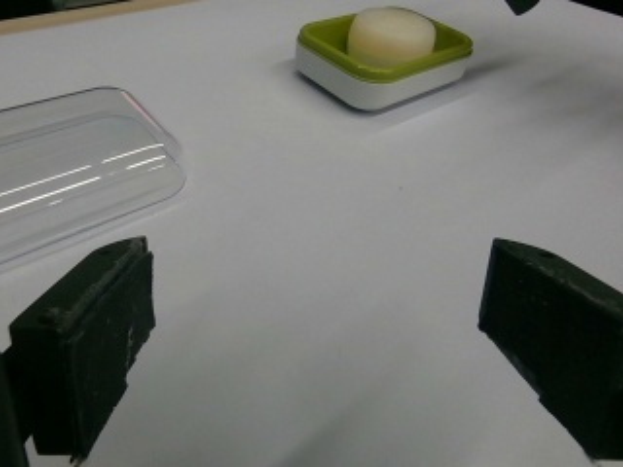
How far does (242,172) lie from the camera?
262 mm

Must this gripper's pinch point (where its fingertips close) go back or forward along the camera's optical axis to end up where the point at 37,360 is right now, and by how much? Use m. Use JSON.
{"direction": "back", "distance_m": 0.055}

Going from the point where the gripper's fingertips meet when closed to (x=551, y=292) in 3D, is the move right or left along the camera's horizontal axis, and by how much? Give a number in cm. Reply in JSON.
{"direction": "right", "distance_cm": 4.4}

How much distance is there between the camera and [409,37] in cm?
32.9

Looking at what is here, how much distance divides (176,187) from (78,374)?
19.3 cm

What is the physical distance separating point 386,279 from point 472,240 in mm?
64

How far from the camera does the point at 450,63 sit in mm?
344

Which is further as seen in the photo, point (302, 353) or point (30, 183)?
point (30, 183)

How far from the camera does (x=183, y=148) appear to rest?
27.0cm

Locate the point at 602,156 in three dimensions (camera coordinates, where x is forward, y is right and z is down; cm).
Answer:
(33.2, 21.7, -5.8)

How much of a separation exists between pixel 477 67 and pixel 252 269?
32.7 centimetres

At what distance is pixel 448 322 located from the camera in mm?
209

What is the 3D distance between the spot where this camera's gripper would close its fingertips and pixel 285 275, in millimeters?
102

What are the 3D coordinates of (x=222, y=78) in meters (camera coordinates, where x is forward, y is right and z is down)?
(0.336, -0.072, -0.125)

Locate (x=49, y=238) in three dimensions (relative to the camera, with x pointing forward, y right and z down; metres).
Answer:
(0.205, -0.133, 0.002)

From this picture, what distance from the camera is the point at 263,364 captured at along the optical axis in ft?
0.59

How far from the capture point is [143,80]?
1.046ft

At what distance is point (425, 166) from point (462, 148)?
1.62 inches

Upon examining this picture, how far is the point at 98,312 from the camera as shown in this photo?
66mm

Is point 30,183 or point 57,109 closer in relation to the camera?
point 30,183

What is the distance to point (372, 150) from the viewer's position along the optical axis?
0.30 metres

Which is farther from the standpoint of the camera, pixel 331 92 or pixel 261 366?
pixel 331 92

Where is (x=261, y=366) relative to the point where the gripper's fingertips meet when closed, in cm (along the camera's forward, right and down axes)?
(6.5, -2.2, 4.9)

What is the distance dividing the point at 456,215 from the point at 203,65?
0.24m

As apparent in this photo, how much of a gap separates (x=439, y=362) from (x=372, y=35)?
0.25m

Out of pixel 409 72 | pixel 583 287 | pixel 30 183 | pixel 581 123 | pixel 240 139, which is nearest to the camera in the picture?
pixel 583 287

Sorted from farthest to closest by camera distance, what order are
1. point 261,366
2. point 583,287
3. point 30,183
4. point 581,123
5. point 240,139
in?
point 581,123 → point 240,139 → point 30,183 → point 261,366 → point 583,287
